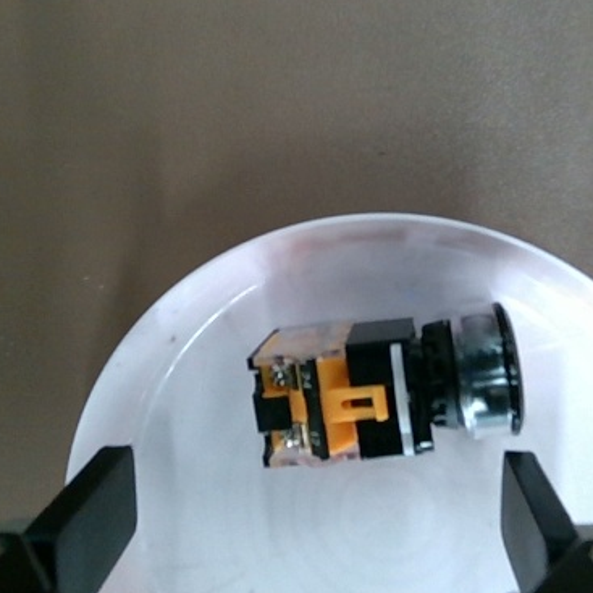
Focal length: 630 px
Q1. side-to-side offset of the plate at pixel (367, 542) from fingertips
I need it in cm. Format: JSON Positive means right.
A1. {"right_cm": 1.1}

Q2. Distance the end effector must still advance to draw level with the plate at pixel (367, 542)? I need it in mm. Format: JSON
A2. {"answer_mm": 21}

